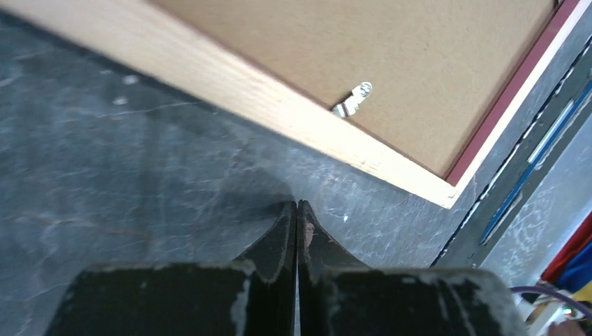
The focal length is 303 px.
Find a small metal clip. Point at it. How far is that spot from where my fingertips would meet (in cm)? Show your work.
Where the fingertips would meet: pixel (296, 206), depth ~ 14.9 cm
Small metal clip: pixel (352, 100), depth ~ 12.8 cm
Ahead = object depth - fingertip depth = 12.8 - 14.9 = -2.1 cm
Right of the fingertips ~ 2.4 cm
Down from the fingertips ~ -4.8 cm
Distance = sqrt(ahead**2 + right**2 + down**2) = sqrt((-2.1)**2 + 2.4**2 + (-4.8)**2) = 5.8 cm
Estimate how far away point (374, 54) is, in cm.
12.4
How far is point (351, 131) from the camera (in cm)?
13.2
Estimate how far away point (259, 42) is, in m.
0.10
